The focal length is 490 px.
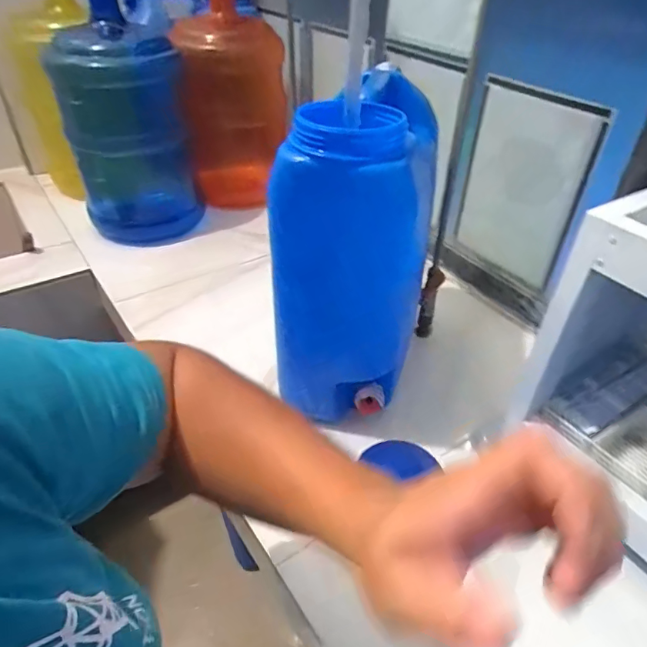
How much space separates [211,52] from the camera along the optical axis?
1.044m

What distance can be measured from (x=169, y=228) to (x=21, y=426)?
96.9 cm

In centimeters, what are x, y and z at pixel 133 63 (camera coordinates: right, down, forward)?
(-34.6, -47.5, 92.5)

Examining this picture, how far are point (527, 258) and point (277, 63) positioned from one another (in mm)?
718

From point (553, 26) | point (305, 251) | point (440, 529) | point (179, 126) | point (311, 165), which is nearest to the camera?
point (440, 529)

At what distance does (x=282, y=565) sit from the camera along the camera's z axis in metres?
0.562

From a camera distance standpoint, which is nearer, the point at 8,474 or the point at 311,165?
the point at 8,474

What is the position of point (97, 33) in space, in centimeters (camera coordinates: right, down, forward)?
(-42.2, -54.3, 95.3)

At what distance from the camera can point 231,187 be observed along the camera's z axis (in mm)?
1411

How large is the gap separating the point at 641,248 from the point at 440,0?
726mm

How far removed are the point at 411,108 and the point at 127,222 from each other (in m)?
0.683

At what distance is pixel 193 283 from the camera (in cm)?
101.3

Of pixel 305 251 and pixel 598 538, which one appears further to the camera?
pixel 305 251

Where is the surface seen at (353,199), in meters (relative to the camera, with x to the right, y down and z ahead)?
(0.033, -0.133, 0.529)

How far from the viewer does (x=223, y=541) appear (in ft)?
4.731

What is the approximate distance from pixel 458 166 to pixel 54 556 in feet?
2.805

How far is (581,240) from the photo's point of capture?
474 mm

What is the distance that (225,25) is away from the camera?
45.01 inches

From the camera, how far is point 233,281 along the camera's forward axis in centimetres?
104.5

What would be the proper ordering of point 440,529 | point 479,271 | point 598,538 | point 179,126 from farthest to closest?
point 179,126, point 479,271, point 440,529, point 598,538

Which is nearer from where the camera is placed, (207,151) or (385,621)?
(385,621)

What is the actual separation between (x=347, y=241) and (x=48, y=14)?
93.5 cm

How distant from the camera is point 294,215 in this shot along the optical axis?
53.9cm
